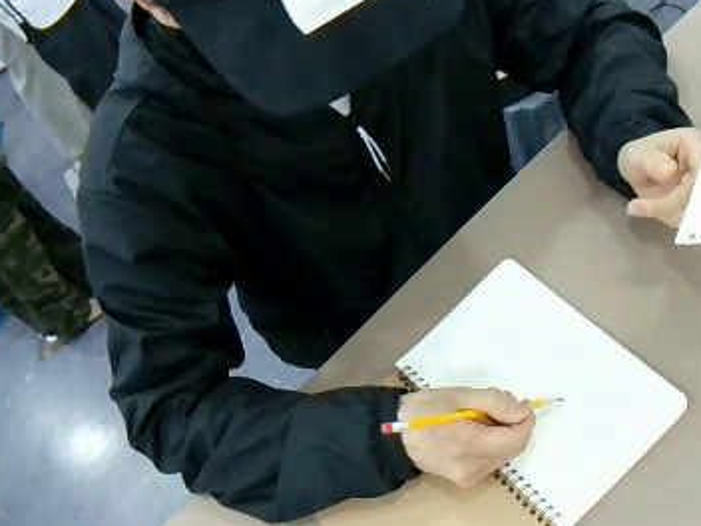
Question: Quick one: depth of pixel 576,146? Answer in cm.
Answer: I'd say 67.5 cm.

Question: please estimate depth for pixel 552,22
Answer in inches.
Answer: Maybe 26.1 in.

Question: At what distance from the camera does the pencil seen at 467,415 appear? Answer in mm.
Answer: Looks like 506 mm.

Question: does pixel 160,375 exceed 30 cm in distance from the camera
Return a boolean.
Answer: true

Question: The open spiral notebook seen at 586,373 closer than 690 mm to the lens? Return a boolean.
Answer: true

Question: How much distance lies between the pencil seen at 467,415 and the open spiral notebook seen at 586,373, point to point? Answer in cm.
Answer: Straight line: 11.8 cm.

